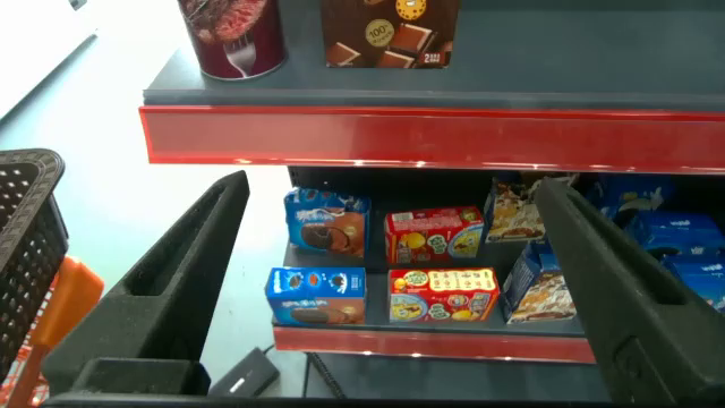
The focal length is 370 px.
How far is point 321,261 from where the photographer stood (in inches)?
25.16

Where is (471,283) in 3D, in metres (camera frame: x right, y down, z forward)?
(0.149, 0.104, 0.512)

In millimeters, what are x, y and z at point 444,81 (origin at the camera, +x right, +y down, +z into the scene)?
(57, -90, 263)

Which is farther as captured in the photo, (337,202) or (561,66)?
(337,202)

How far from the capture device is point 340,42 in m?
0.26

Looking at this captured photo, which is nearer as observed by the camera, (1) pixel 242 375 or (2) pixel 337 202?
(2) pixel 337 202

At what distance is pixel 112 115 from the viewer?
70.21 inches

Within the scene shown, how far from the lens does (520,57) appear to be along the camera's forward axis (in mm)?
282

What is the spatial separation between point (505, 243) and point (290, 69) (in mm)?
510

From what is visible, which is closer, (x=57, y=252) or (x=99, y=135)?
(x=57, y=252)

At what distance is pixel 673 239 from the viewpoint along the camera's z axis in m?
0.52

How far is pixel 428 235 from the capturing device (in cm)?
58.4

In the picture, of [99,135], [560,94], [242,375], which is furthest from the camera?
[99,135]

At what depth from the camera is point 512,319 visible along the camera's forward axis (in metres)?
0.55

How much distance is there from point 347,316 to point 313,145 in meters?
0.35

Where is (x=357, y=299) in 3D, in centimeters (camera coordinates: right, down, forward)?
(-0.8, 12.5, 51.0)

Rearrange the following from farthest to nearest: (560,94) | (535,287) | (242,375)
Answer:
(242,375) → (535,287) → (560,94)

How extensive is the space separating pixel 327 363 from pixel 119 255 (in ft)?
2.97

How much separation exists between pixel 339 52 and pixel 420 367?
82.5cm

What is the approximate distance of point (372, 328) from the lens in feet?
1.83

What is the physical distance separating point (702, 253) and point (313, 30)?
592mm

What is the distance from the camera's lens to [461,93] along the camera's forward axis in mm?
251

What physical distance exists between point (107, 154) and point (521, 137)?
1862 mm
